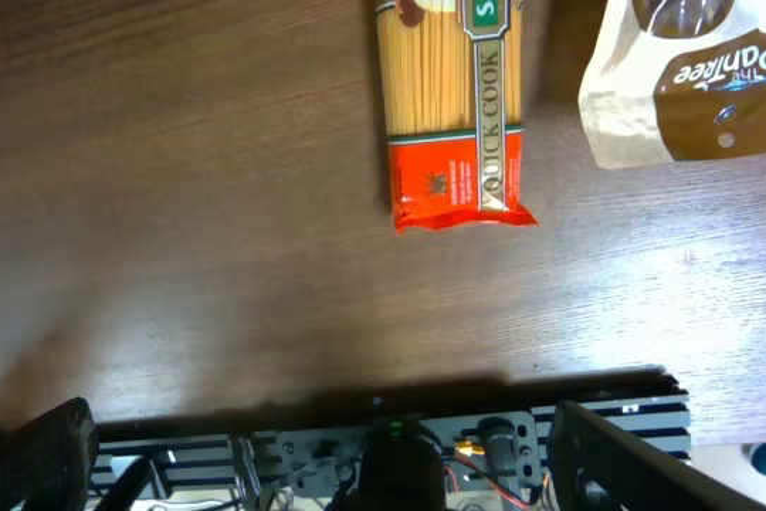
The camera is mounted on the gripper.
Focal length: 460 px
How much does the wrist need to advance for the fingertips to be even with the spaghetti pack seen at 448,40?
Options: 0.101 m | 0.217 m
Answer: 0.217 m
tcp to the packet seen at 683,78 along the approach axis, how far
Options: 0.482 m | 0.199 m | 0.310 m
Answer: 0.199 m
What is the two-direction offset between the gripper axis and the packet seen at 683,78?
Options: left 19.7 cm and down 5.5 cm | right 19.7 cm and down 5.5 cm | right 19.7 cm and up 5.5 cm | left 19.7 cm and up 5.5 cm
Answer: right 19.7 cm and up 5.5 cm
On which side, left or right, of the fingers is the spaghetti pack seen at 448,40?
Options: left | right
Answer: right
